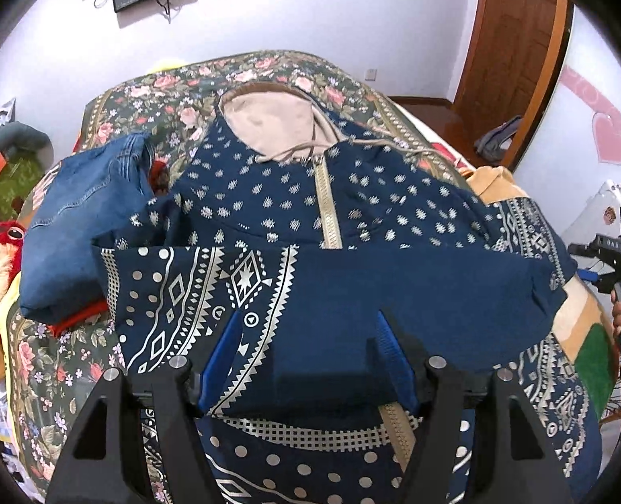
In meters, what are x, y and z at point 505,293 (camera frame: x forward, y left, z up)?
(0.182, -0.190, -0.041)

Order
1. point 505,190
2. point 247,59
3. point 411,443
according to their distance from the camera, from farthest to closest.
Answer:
point 247,59
point 505,190
point 411,443

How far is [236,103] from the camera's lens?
33.1 cm

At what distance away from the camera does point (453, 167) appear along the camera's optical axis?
0.32 meters

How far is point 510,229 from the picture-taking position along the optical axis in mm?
245

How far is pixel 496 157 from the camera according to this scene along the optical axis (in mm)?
1118

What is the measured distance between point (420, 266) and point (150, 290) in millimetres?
228

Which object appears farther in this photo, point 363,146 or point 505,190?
point 505,190

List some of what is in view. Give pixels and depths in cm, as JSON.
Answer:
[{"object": "navy hoodie", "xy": [267, 200], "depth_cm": 23.8}, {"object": "floral bedspread", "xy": [154, 96], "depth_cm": 38.1}]

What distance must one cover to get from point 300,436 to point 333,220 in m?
0.18

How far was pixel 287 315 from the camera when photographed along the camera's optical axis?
0.605 ft

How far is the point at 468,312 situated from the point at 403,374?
0.14 meters

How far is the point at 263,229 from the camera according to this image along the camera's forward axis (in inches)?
8.70

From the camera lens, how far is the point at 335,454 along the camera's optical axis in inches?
4.36

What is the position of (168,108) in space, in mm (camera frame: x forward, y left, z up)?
(381, 292, 296)

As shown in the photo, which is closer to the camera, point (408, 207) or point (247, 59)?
point (408, 207)

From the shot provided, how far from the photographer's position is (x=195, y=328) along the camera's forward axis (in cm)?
18.1

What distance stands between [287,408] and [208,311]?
9.8cm
